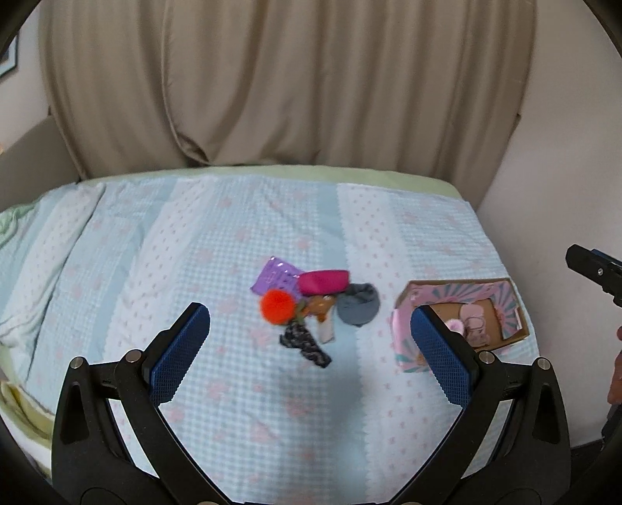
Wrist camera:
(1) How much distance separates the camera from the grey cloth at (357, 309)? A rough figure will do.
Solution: ~47 centimetres
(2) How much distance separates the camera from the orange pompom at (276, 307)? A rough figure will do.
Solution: ~47 centimetres
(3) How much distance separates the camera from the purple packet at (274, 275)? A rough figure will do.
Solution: ~57 centimetres
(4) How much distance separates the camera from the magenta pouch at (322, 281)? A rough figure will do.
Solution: ~49 centimetres
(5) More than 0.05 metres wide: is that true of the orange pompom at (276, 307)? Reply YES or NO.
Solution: YES
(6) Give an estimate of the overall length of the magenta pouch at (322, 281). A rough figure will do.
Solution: ~11 centimetres
